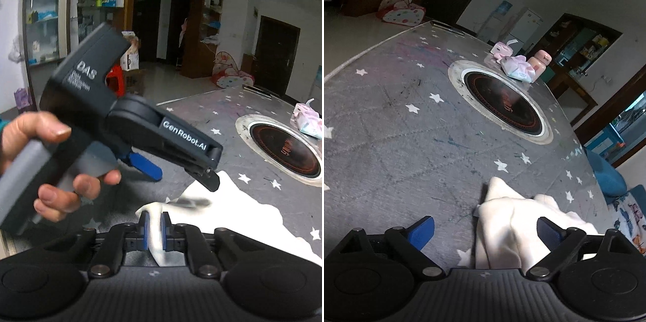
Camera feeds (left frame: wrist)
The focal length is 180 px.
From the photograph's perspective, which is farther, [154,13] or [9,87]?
[154,13]

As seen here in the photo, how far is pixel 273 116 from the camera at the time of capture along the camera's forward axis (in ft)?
1.901

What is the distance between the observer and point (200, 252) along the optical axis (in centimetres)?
6.6

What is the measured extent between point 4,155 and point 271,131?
59.5 cm

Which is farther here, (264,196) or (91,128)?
(264,196)

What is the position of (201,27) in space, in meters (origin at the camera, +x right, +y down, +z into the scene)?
(0.847, -2.727, 2.969)

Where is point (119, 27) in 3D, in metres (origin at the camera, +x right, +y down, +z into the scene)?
(-0.513, -1.730, 1.884)

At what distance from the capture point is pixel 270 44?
326.2 cm

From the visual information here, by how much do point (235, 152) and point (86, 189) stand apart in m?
0.308

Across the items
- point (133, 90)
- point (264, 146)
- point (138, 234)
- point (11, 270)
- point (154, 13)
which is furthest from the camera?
point (154, 13)

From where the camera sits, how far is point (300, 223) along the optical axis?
0.739ft

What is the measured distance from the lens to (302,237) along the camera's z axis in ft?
0.668

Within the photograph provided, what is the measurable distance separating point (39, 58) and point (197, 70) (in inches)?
126.48

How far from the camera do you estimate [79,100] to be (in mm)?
109

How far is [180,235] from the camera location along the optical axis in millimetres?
92

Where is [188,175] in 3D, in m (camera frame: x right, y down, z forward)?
(0.043, 0.023, 0.287)

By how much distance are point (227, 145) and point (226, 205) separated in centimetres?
18.3

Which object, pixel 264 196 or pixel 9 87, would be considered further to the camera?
pixel 9 87

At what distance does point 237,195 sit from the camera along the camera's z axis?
0.236 metres

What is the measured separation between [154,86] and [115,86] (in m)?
1.120

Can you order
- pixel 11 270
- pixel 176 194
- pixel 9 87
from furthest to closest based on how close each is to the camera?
pixel 9 87 > pixel 176 194 > pixel 11 270

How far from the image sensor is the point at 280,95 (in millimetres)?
3723

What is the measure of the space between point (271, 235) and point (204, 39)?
4.178 meters
